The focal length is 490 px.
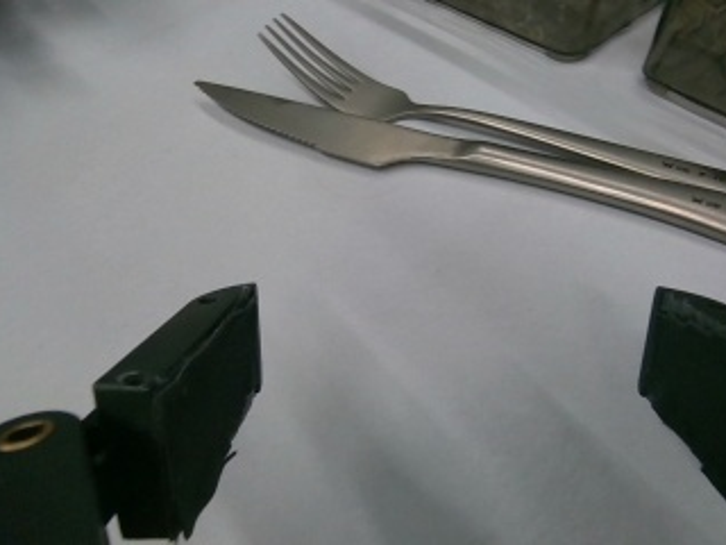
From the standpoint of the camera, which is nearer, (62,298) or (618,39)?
(62,298)

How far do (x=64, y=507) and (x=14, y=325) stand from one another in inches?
5.50

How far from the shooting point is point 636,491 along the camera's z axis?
0.337 ft

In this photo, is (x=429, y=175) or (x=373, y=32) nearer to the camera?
(x=429, y=175)

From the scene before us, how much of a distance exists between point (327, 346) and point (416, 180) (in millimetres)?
67

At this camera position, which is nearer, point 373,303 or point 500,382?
point 500,382

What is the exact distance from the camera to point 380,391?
0.127 m

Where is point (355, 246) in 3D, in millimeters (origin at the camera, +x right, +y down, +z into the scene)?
(-2, -8, 156)

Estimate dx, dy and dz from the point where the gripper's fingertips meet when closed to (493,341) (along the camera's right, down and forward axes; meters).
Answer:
(0.017, 0.012, 0.018)

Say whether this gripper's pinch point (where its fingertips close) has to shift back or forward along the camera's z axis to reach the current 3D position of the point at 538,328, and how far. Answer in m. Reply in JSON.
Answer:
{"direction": "forward", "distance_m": 0.018}

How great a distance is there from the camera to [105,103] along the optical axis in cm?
22.9

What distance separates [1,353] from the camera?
0.154 meters

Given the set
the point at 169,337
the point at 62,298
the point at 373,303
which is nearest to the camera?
the point at 169,337

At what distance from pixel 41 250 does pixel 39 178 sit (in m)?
0.043

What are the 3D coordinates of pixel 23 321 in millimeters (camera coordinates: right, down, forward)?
(-105, 15, 161)

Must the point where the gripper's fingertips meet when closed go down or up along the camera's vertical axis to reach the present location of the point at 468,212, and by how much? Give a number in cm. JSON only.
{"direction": "up", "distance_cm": 2.6}

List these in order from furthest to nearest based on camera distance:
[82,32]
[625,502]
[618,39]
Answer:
[82,32] → [618,39] → [625,502]

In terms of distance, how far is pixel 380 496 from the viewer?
0.112 meters

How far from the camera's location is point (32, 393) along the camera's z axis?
14.4 cm

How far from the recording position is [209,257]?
0.163 meters

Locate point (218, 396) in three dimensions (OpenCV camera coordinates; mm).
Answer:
(-20, 17, 71)

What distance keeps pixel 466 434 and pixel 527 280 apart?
0.048 m

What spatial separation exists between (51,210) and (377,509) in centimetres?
16.2

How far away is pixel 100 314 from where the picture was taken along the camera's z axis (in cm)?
15.7

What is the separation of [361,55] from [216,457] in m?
0.194

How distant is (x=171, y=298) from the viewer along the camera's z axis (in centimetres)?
15.6

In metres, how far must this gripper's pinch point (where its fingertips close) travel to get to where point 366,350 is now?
0.032
